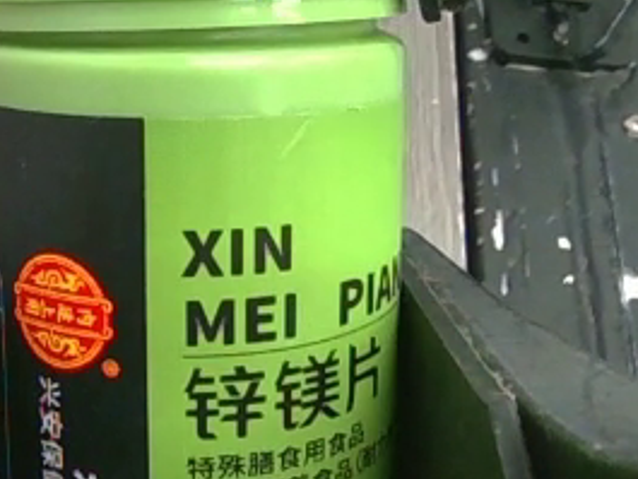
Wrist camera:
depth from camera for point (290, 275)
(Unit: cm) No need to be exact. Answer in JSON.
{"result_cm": 10}

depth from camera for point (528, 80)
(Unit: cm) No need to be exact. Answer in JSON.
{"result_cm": 50}

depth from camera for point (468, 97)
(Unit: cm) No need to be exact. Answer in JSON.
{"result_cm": 49}

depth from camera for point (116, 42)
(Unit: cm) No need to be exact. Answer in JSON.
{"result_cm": 9}

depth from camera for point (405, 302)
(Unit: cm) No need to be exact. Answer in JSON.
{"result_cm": 12}

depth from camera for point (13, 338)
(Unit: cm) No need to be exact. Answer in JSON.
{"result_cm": 10}

